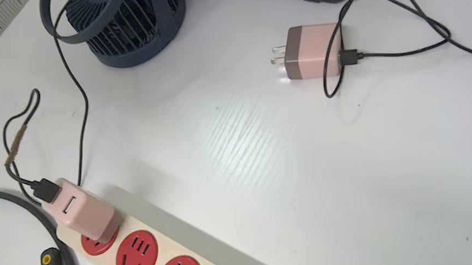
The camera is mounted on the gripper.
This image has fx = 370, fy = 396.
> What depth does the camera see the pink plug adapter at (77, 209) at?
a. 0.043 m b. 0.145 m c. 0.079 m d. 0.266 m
d.
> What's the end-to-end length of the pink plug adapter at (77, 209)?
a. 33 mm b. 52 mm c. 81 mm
b.
